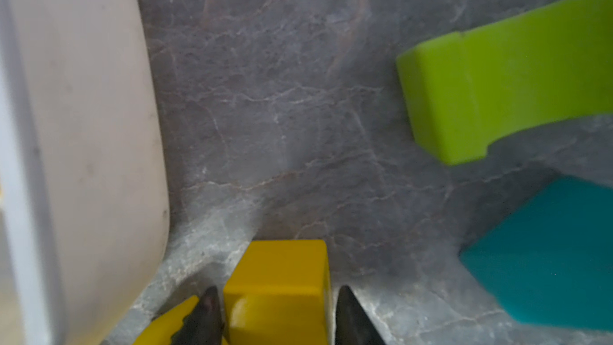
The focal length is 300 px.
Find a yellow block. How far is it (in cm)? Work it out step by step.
Pixel: (277, 292)
Endpoints: (226, 315), (330, 315)
Apparent size = 330 − 226 = 104 px
True size ≈ 3.0 cm
Distance = focal length × true size / apparent size = 300 × 3.0 / 104 = 8.7 cm
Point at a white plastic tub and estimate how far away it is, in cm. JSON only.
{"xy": [51, 17], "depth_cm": 6.2}
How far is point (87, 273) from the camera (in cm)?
6.5
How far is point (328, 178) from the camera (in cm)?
10.7
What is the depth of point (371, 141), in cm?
10.3
